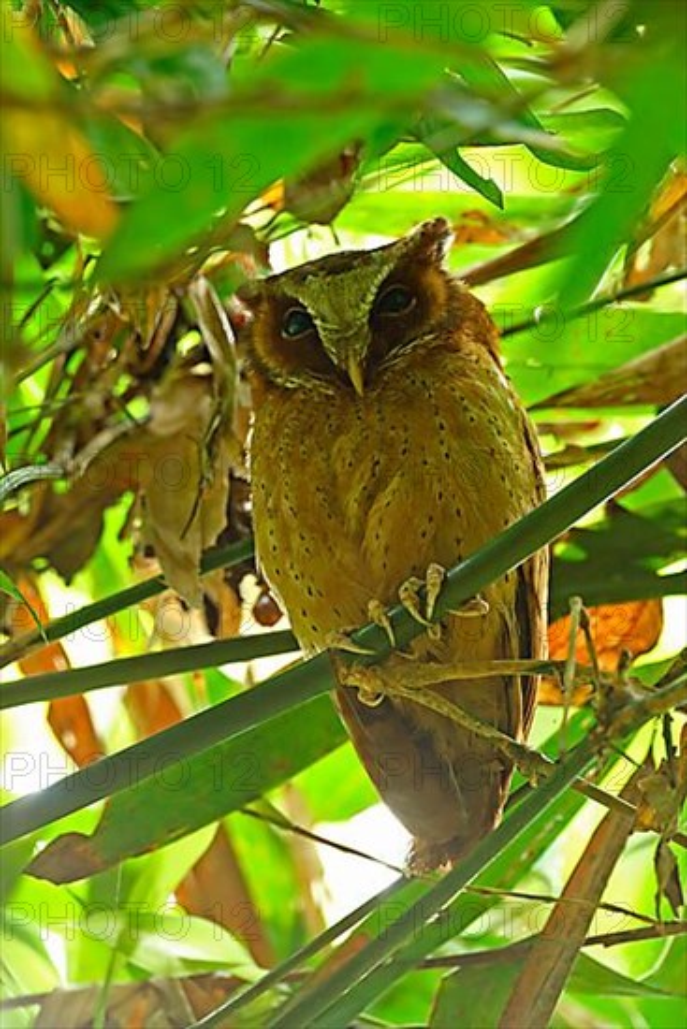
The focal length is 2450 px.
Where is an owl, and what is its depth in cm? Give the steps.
Pixel: (399, 504)
Edge pixels: (349, 251), (455, 857)
Apparent size = sqrt((455 - 349)^2 + (857 - 251)^2) = 615 px
Actual size ≈ 25.0 cm
Distance from the camera = focal length * actual size / apparent size = 2450 * 25.0 / 615 = 99.6 cm
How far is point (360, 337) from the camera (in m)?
1.004
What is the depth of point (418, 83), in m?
0.497
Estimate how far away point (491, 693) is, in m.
1.006
